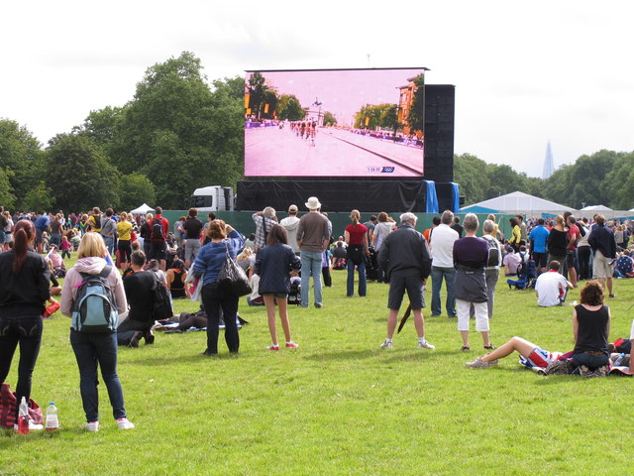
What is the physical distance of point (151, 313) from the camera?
11.8 meters

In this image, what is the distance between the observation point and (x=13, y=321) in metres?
6.96

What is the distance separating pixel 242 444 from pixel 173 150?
186ft

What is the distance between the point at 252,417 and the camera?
7.49 metres

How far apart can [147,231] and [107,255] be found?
541 inches

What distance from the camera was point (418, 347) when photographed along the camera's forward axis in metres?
11.3

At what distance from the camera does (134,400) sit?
27.2ft

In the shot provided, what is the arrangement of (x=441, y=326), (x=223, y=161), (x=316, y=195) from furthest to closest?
1. (x=223, y=161)
2. (x=316, y=195)
3. (x=441, y=326)

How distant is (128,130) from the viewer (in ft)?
221

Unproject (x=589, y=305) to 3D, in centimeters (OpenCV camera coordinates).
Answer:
(283, 70, 898)

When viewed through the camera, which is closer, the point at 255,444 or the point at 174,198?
the point at 255,444

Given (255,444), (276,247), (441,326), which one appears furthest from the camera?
(441,326)

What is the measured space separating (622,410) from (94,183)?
211 ft

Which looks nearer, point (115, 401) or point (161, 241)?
point (115, 401)

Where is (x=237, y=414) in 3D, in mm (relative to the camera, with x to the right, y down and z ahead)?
(-704, 1553, 7656)

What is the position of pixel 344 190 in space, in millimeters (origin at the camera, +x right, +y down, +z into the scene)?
(1068, -1844, 33969)

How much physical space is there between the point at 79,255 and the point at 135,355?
4.12 m

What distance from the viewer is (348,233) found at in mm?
17844

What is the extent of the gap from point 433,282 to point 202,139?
166 feet

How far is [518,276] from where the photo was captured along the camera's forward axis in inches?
891

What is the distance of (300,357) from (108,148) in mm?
64352

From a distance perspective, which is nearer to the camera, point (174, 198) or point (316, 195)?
point (316, 195)

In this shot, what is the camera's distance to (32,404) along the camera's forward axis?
24.3 feet
